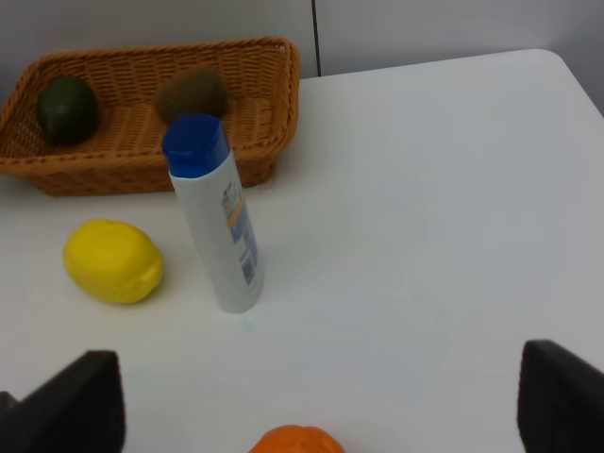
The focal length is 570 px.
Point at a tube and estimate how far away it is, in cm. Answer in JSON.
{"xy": [212, 212], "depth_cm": 37.9}
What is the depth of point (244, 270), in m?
0.434
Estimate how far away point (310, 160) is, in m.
0.582
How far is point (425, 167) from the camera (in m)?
0.562
